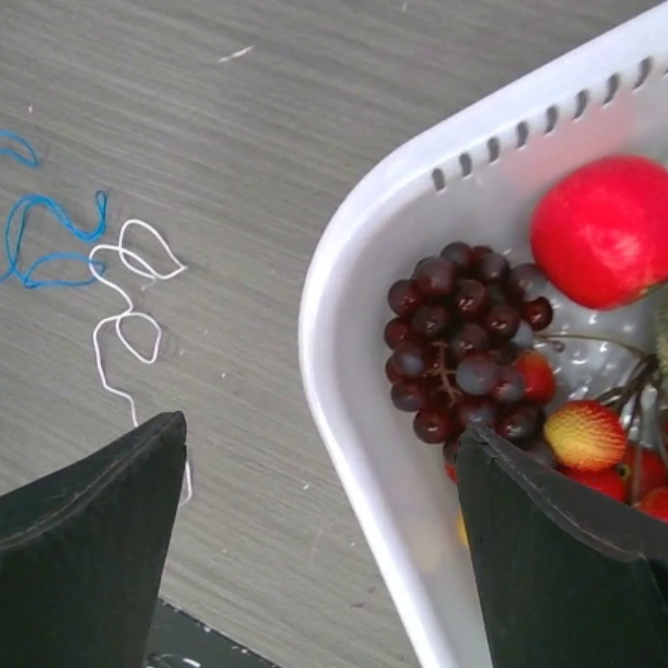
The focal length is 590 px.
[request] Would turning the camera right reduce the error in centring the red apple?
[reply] Yes.
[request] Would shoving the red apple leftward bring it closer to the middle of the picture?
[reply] Yes.
